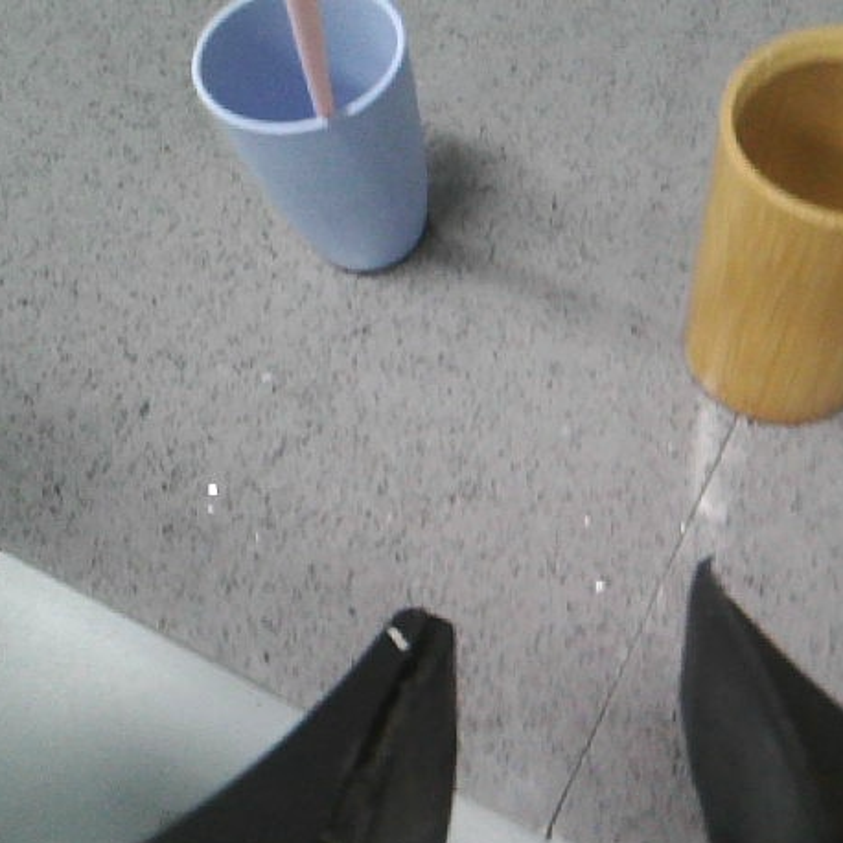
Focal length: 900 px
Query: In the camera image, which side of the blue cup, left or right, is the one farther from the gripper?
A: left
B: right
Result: A: left
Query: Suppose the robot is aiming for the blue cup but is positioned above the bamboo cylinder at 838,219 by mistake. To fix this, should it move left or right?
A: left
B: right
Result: A: left
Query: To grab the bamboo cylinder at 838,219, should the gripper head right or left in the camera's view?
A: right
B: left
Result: A: right
